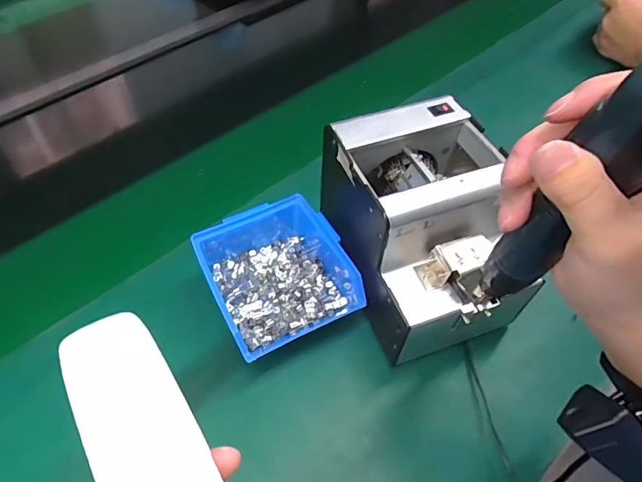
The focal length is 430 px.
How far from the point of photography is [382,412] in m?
0.381

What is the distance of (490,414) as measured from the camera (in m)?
0.376

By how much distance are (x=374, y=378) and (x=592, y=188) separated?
10.37 inches

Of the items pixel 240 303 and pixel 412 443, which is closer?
pixel 412 443

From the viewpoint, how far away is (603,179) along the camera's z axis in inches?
7.55

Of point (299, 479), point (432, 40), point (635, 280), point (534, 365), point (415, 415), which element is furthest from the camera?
point (432, 40)

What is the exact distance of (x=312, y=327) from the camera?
0.396 metres

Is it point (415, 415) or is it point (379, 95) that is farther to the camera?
point (379, 95)

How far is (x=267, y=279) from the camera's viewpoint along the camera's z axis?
436mm

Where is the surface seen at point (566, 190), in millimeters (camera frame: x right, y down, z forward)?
(104, -22, 194)

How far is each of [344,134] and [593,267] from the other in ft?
0.733

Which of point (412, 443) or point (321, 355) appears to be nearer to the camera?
point (412, 443)

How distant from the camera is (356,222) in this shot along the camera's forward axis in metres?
0.378

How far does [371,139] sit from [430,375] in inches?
8.59

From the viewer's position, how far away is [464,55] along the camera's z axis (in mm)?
684

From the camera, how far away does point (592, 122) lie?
0.650ft

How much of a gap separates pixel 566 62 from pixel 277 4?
22.33 inches

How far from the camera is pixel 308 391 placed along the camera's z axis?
0.390 meters

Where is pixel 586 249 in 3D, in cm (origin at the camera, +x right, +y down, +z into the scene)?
(11.7, 0.4, 20.3)

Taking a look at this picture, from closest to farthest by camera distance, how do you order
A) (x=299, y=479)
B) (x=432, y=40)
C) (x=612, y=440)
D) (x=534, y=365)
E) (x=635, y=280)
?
(x=635, y=280), (x=612, y=440), (x=299, y=479), (x=534, y=365), (x=432, y=40)

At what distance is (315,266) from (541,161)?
0.276 meters

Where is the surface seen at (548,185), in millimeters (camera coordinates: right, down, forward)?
(99, -24, 199)

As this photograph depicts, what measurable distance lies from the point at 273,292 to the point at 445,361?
17.2cm
